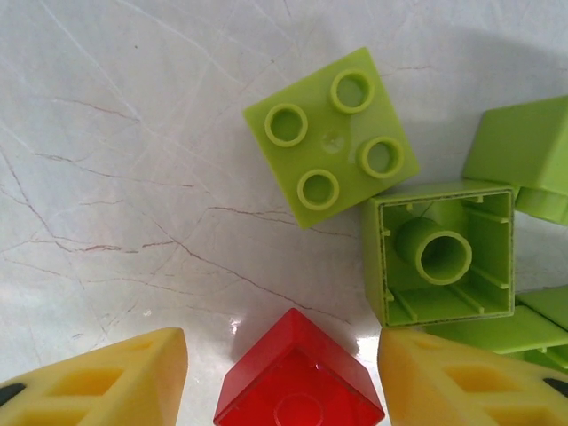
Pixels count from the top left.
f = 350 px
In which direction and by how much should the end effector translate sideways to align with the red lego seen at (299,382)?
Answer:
right by 5 mm
